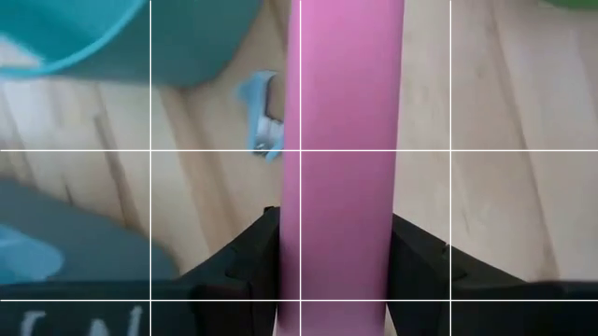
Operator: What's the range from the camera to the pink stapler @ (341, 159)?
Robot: 0.076 m.
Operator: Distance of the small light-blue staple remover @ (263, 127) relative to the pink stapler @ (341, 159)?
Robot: 0.131 m.
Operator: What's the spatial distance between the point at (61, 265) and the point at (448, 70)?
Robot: 0.246 m.
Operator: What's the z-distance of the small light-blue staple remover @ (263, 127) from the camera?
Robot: 0.200 m.
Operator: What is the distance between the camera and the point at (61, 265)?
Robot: 0.141 m.
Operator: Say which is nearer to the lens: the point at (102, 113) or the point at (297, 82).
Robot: The point at (297, 82).
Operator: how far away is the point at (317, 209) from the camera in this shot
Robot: 0.076 m.
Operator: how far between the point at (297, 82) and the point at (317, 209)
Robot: 0.032 m.
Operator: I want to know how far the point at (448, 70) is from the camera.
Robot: 0.200 m.
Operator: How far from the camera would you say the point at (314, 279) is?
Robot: 0.077 m.
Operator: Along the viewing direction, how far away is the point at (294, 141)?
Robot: 0.076 m.
